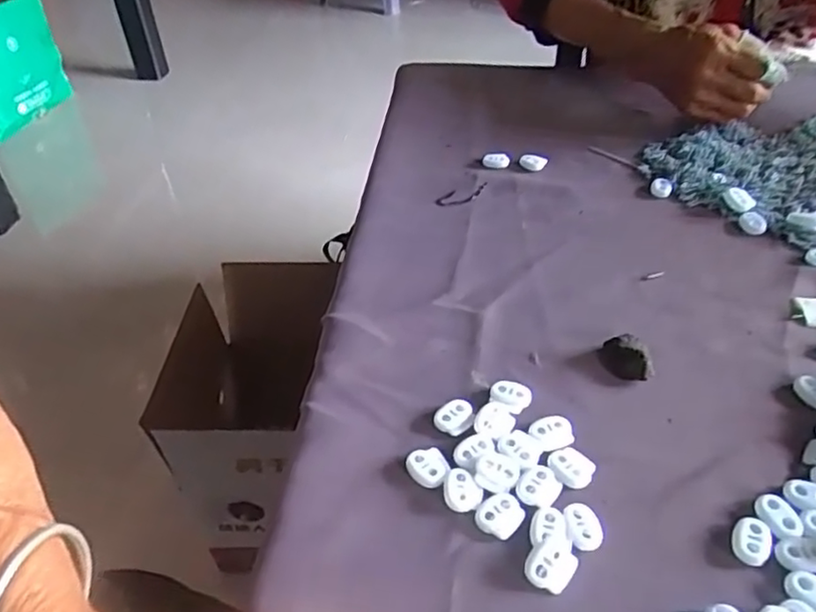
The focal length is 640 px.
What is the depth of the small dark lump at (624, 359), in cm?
36.9
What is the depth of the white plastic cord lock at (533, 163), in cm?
55.4
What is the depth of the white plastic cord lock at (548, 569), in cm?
28.4
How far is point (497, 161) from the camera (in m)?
0.558
